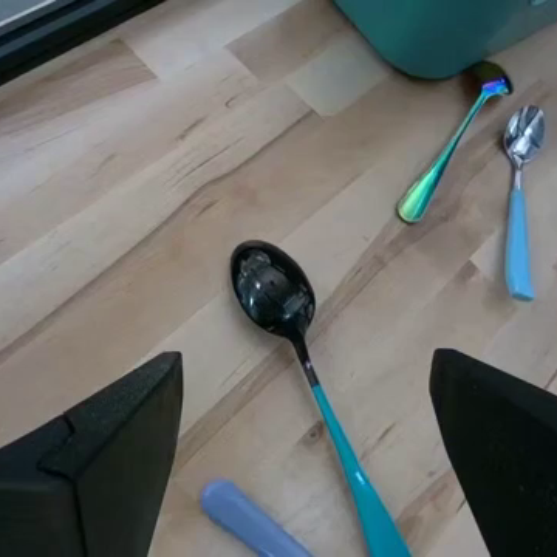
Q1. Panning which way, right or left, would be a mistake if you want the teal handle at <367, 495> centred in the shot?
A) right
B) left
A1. B) left

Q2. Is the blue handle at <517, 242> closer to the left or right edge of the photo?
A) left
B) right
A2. B) right

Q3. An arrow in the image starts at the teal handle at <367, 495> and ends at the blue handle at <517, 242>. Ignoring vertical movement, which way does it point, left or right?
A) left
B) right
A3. B) right

